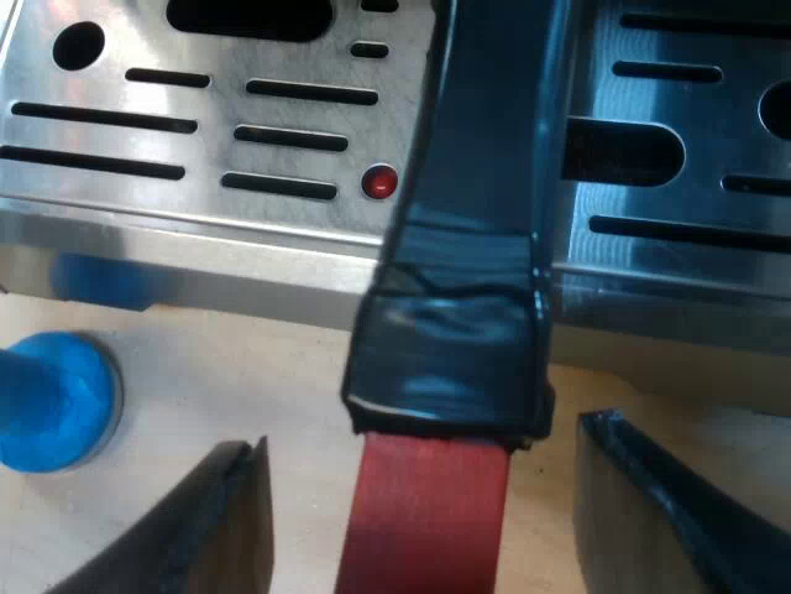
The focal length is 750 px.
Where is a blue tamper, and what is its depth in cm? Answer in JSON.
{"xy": [50, 402], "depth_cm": 25.6}
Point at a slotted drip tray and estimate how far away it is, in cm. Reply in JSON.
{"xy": [186, 124], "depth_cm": 23.8}
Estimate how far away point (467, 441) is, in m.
0.097
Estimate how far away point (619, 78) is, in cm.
21.7
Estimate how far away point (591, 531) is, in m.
0.118
